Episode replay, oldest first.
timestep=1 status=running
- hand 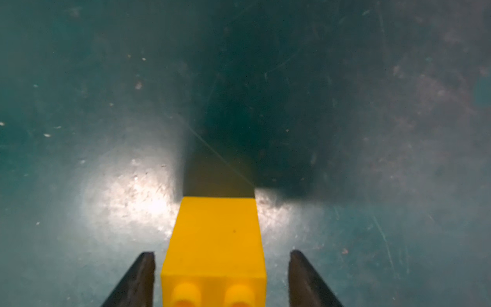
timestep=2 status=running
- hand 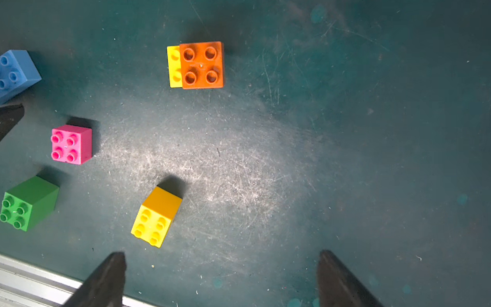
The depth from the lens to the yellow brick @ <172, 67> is 8.1 inches.
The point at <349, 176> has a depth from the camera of 10.7 inches.
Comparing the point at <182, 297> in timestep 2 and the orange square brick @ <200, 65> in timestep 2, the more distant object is the point at <182, 297> in timestep 2.
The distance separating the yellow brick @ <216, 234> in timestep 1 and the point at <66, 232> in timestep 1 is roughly 3.1 inches.
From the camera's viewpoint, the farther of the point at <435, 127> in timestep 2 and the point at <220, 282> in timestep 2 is the point at <220, 282> in timestep 2.
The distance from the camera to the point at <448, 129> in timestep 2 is 10.1 inches.
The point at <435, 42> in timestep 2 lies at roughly 9.3 inches from the camera.
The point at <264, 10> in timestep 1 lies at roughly 3.6 inches from the camera.
